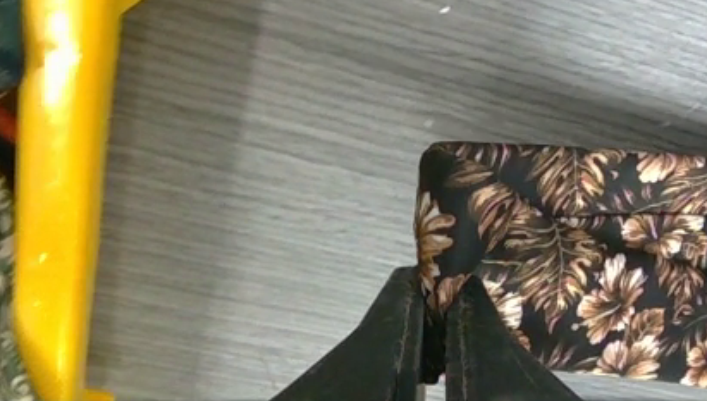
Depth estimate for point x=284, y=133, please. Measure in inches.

7.8

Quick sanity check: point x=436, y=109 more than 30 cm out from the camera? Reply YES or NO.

NO

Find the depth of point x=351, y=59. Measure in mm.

189

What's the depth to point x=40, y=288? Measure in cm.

14.8

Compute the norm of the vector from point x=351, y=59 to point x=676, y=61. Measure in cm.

8.4

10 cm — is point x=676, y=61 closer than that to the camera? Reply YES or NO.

NO

